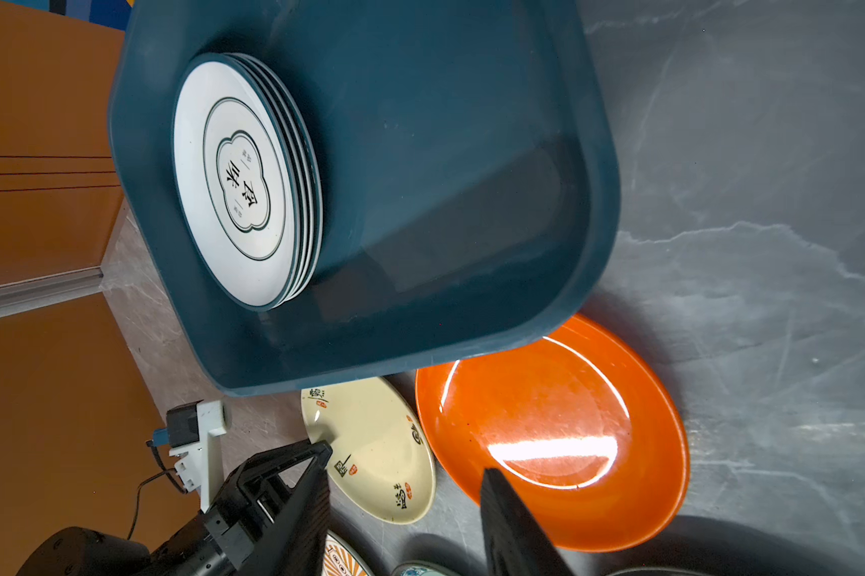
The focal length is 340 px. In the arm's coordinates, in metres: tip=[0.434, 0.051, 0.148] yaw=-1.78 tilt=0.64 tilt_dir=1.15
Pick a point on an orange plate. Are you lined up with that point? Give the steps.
Orange plate: pixel (561, 412)
Where the gripper would land if it went straight down: (533, 320)
Error right in the picture ≈ 0.022 m
Error up in the picture ≈ -0.052 m
Picture right, in the arm's axes = (cos(yaw), sin(yaw)) = (cos(-1.78), sin(-1.78)) = (-0.208, -0.978)
Picture up, in the arm's axes = (-sin(yaw), cos(yaw)) = (0.978, -0.208)
Move = error right × picture right + error up × picture up = 0.022 × (-0.208, -0.978) + (-0.052) × (0.978, -0.208) = (-0.055, -0.011) m
Target = tip + move = (0.434, 0.051) + (-0.055, -0.011) = (0.379, 0.040) m
Length of the move = √((-0.055)² + (-0.011)²) = 0.056 m
Lined up (within 0.02 m)? 0.056 ≥ 0.02, so no
